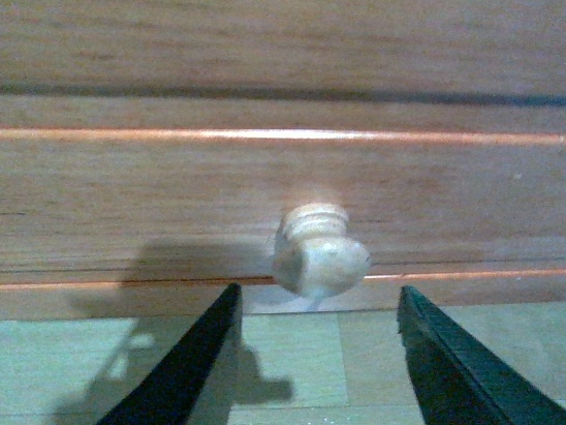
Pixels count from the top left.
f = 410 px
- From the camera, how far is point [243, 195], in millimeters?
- 94 millimeters.
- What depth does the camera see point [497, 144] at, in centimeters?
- 8.5 centimeters.
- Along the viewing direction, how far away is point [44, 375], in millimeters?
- 387 millimeters.
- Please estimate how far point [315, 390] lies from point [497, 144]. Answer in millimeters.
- 367 millimeters.
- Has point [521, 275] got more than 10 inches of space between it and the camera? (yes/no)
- No.
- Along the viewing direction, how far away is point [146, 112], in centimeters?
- 7.3 centimeters.
